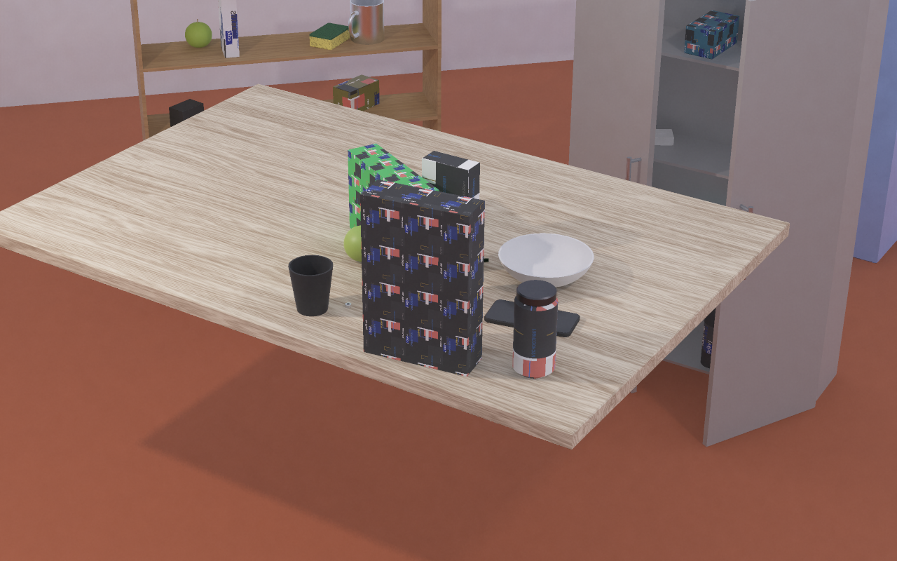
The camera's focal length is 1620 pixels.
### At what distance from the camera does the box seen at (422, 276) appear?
2.50 m

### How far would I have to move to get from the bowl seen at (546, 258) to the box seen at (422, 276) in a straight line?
0.44 m

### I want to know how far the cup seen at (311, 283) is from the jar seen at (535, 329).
0.41 m

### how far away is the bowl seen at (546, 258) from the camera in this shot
2.88 m

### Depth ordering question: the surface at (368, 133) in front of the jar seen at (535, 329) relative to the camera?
no

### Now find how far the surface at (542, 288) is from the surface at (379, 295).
0.26 m

